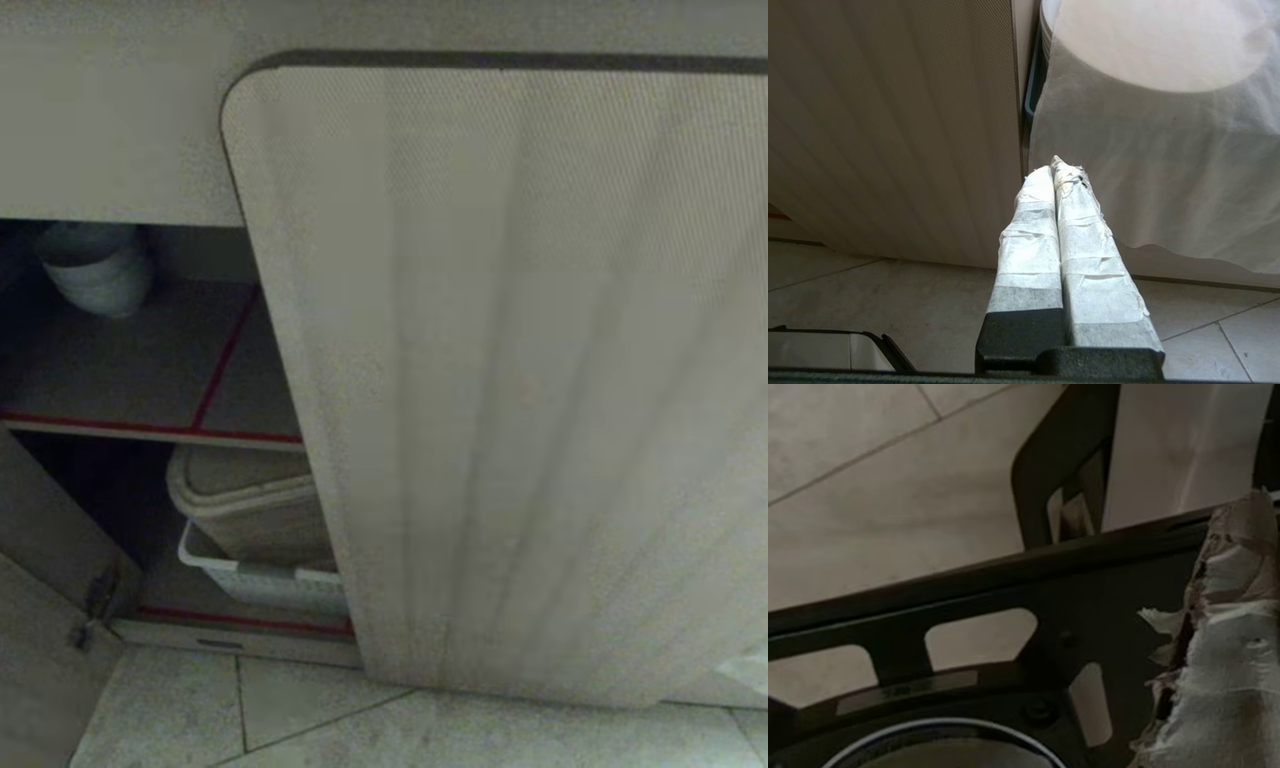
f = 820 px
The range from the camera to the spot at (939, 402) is 69 centimetres.
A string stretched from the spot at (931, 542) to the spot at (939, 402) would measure 13 centimetres.
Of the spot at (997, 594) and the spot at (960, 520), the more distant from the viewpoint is the spot at (960, 520).
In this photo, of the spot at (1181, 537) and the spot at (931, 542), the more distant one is the spot at (931, 542).
